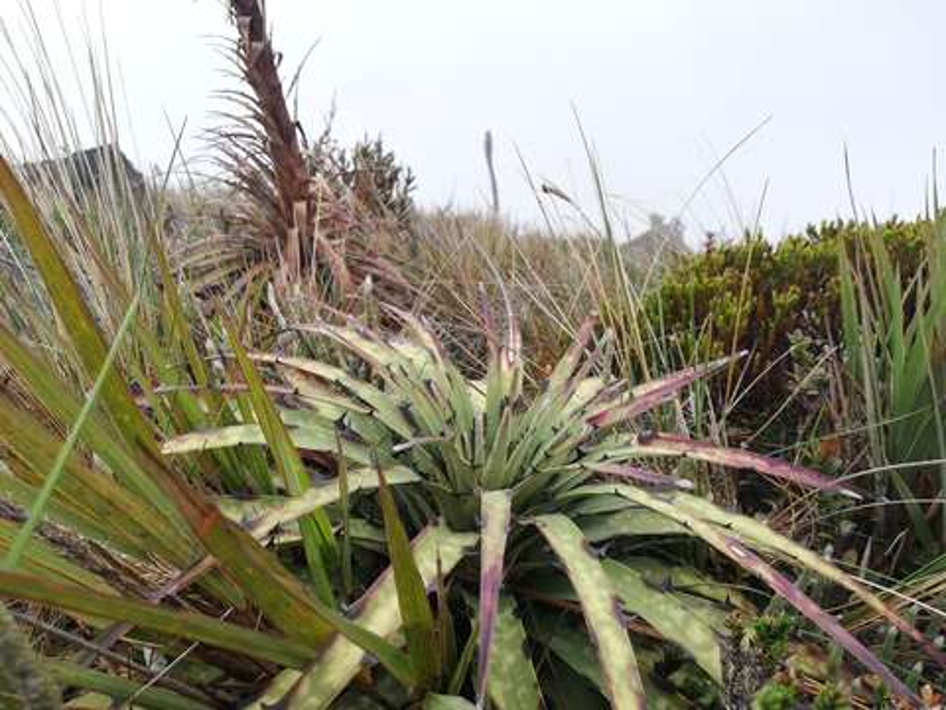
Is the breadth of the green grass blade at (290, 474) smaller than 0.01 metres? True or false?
False.
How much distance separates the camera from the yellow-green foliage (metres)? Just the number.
2.18
